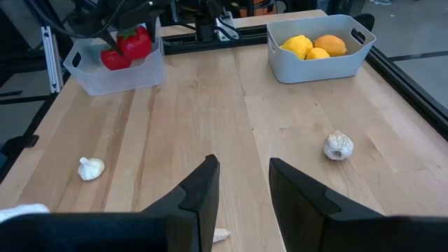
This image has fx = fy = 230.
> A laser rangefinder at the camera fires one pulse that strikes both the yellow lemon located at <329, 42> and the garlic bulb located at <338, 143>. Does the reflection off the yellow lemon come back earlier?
No
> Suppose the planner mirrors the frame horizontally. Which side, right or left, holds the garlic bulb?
Left
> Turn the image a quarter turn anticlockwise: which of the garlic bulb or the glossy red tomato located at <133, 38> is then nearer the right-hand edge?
The garlic bulb
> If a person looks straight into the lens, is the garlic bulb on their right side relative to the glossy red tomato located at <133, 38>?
No
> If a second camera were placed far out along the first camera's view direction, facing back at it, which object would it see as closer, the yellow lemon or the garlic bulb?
The yellow lemon
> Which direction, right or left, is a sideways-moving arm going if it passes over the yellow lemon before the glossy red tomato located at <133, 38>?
Left
